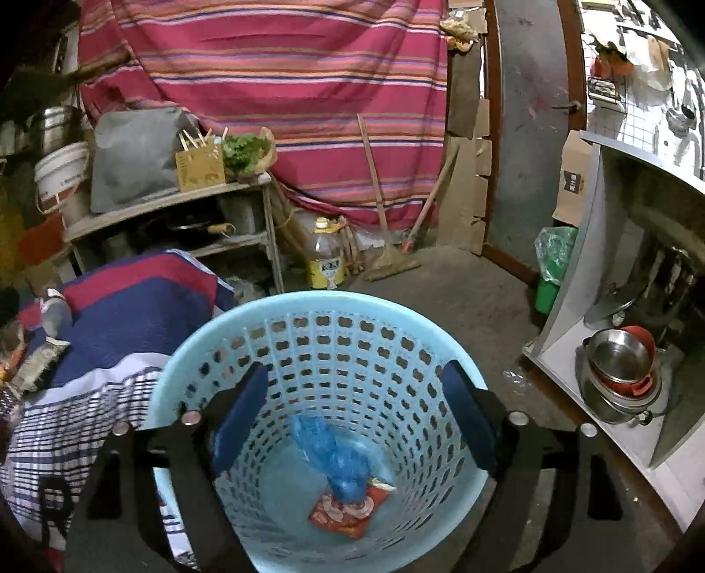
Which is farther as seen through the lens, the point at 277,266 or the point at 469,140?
the point at 469,140

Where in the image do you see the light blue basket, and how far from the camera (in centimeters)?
(317, 309), 27.6 centimeters

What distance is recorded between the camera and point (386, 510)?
0.831 ft

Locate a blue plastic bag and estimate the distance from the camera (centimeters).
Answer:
[339, 463], 29.6 centimeters

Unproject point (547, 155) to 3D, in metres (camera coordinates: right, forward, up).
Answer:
(0.917, 0.921, 0.632)

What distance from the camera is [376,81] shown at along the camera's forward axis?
3.439 ft

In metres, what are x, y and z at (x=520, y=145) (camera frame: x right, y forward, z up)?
(0.843, 1.042, 0.732)

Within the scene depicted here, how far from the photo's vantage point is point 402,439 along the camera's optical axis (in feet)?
0.93

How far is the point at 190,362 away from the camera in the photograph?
0.633 ft

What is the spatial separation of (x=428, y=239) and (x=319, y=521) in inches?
61.01

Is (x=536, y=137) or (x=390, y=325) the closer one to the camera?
(x=390, y=325)

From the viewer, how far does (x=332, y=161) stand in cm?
118.5

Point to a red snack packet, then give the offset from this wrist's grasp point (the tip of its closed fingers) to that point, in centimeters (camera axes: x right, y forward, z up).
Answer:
(348, 511), offset (-0.7, 12.5, -24.0)

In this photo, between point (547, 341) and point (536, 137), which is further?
point (536, 137)

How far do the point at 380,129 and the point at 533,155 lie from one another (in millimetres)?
789

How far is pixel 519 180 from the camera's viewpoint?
1131 millimetres

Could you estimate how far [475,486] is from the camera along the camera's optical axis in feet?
0.37

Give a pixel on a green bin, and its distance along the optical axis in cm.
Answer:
[551,273], 72.5 cm

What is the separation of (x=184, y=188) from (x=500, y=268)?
1562 millimetres

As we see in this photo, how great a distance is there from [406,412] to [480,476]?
0.523 feet

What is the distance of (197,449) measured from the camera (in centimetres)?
5.7
